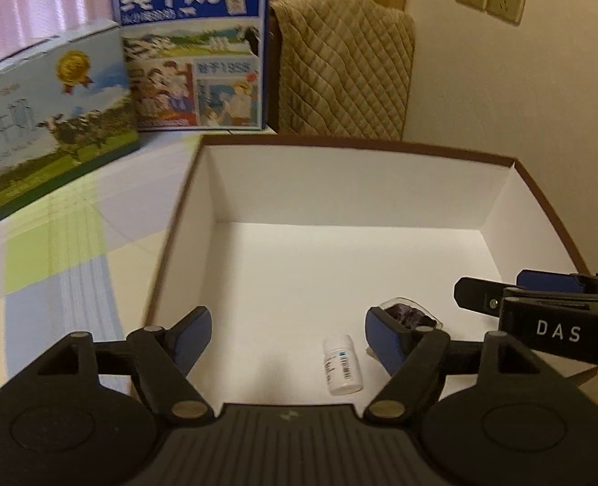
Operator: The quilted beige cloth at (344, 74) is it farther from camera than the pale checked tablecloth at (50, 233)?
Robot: yes
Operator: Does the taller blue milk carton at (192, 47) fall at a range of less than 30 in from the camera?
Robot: yes
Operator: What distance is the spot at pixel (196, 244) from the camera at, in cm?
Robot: about 29.0 cm
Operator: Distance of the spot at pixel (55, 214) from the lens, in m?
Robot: about 0.368 m
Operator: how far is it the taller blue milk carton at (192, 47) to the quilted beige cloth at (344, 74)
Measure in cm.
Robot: about 35.4 cm
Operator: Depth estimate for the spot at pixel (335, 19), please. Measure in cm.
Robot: about 55.7 cm
